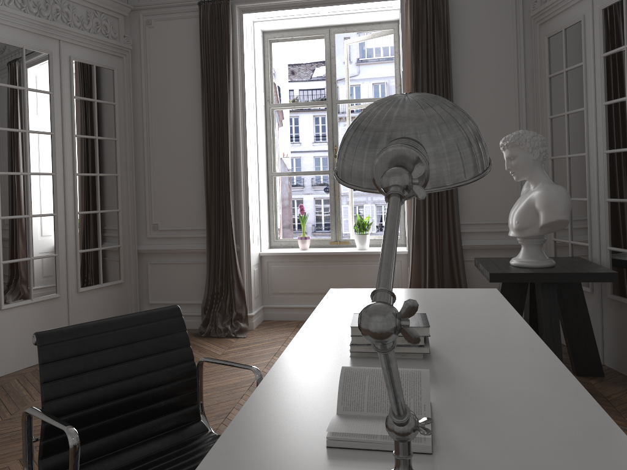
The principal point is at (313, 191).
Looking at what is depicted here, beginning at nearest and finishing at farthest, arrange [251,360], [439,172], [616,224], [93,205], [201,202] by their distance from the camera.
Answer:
[439,172]
[616,224]
[251,360]
[93,205]
[201,202]

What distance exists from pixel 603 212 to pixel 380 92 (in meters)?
5.05

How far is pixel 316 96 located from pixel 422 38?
397 cm

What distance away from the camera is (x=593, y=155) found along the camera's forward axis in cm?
389

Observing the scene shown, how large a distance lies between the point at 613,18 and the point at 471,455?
3.47 meters

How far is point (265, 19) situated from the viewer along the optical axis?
5.43 m

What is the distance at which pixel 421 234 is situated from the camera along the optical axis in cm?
475

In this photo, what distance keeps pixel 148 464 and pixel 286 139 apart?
7.20 meters

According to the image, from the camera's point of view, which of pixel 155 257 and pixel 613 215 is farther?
pixel 155 257

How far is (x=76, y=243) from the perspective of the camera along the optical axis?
15.2ft

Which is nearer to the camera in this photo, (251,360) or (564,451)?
(564,451)

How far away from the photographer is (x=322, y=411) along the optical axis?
1.36 metres

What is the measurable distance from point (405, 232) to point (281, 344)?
180cm

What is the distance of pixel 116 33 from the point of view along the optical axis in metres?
5.09

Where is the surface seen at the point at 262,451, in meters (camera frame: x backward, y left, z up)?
(-1.16, 0.11, -0.56)

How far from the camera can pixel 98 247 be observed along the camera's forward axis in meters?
4.86

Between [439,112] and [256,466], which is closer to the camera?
[439,112]

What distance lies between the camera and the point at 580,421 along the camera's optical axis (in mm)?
1257

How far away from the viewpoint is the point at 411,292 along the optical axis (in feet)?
9.40

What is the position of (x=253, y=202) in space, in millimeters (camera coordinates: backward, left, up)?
(-5286, 589, -109)

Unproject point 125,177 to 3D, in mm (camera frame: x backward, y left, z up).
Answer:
(-5176, 1795, 127)

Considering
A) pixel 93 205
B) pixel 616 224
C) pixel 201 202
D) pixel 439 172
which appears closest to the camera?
pixel 439 172

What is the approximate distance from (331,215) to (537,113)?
2230mm
